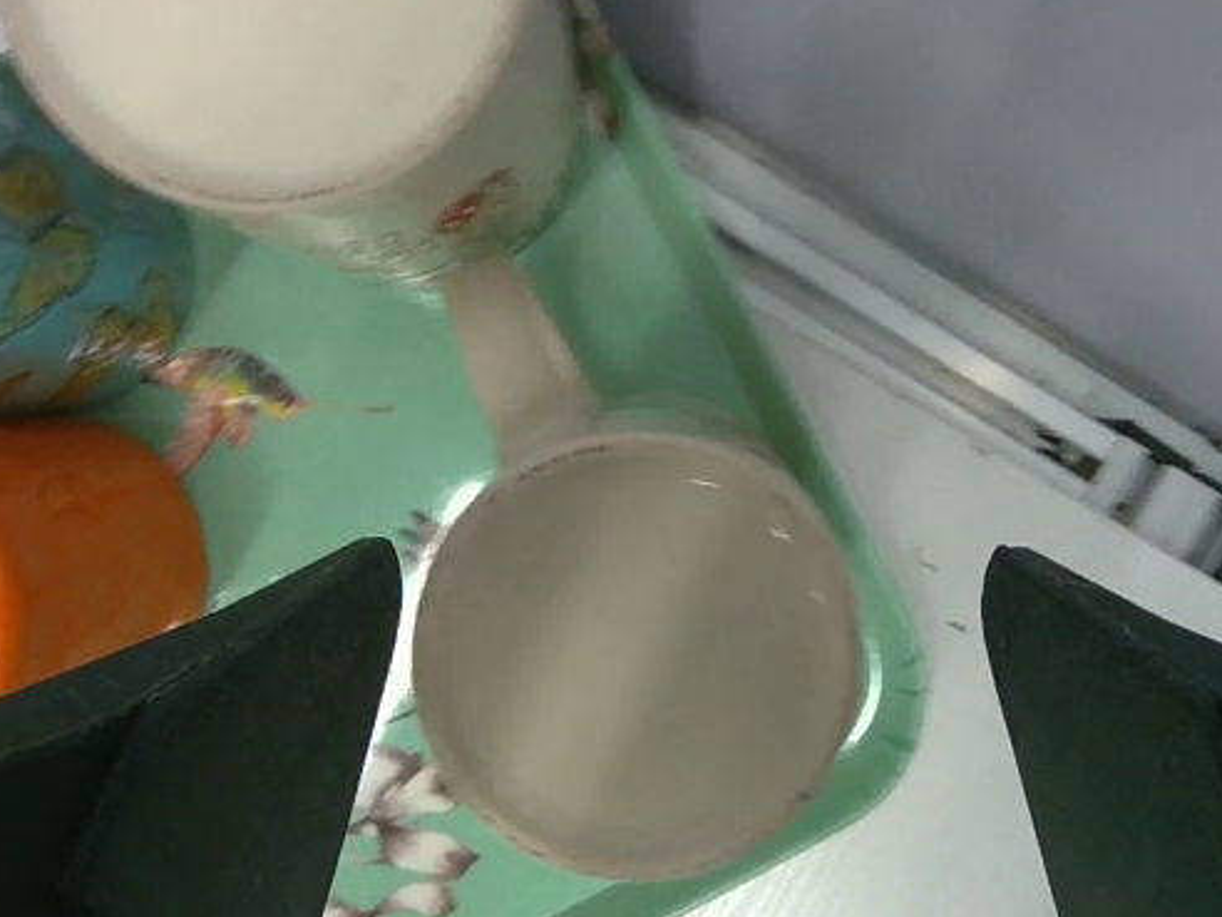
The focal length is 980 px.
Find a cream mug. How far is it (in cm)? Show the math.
Location: (269, 21)
Endpoints: (13, 54), (567, 54)
Span in the image = 567 − 13 = 554 px
Real span ≈ 10.4 cm
Depth = focal length × real span ÷ span in the image = 980 × 10.4 ÷ 554 = 18.4 cm
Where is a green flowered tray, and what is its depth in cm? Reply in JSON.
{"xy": [736, 334], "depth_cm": 28.6}
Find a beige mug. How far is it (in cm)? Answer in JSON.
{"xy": [644, 679], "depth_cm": 15.8}
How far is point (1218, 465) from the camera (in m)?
0.336
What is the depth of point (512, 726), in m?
0.158
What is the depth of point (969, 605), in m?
0.302
